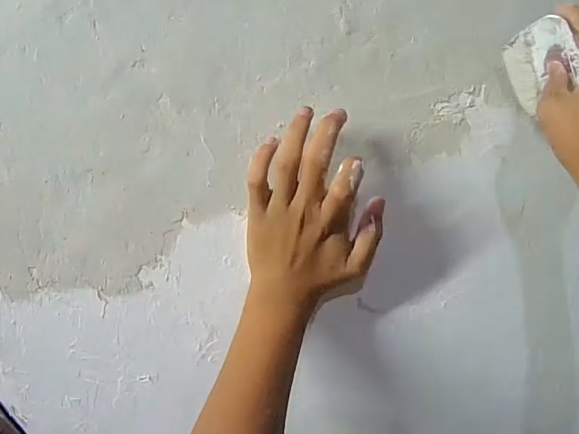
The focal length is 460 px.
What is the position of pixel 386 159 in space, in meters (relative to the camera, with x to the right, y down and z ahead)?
(0.082, -0.048, 0.382)

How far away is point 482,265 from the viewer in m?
0.413

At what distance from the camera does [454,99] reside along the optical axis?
0.373 m

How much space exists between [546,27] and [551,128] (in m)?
0.091

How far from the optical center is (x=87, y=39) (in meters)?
0.334

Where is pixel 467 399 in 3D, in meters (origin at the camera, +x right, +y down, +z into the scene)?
(0.187, 0.208, 0.457)

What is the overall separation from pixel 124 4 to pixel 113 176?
0.140 metres

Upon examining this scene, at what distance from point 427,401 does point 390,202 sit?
227 mm

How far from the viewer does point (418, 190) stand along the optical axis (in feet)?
1.282

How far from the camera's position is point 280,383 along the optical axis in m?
0.322

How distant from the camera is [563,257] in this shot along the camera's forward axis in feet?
1.392

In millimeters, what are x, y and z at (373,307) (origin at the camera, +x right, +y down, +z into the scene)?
(76, 85, 417)

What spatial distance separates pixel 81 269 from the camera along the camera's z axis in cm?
38.5

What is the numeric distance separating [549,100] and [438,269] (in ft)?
0.633

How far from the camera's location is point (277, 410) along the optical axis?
314 millimetres

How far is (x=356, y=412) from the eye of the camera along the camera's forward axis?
1.456 ft

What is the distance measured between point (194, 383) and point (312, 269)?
178 mm
